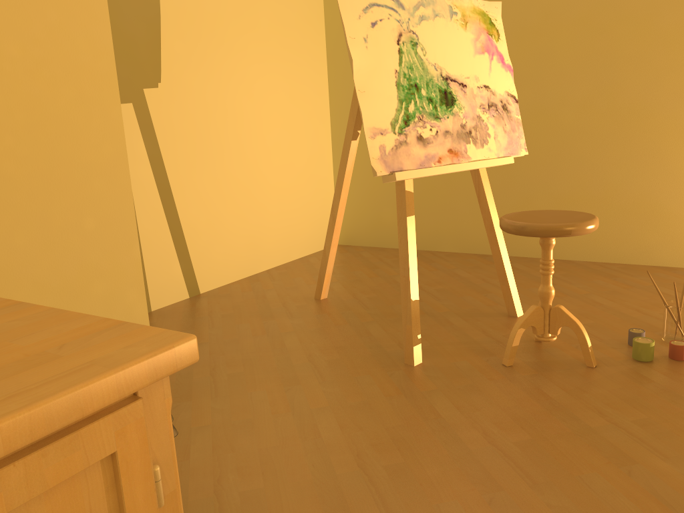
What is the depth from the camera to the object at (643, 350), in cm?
222.1
